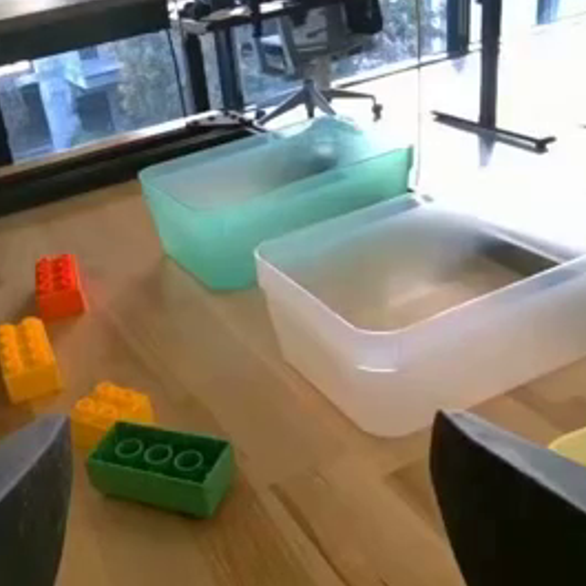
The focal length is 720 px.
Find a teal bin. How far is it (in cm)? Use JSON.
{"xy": [257, 208], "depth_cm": 48.9}
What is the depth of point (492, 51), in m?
3.166
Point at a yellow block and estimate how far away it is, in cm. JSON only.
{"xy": [23, 341], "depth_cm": 45.6}
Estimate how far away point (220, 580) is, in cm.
29.6
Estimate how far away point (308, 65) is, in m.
3.435
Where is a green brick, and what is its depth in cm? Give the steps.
Location: (164, 469)
Opposite edges: (96, 451), (229, 483)
Span in the image = √((229 − 96)² + (483 − 451)²) = 137 px
Real span ≈ 6.6 cm
Distance from the camera = focal length × real span / span in the image = 720 × 6.6 / 137 = 34.7 cm
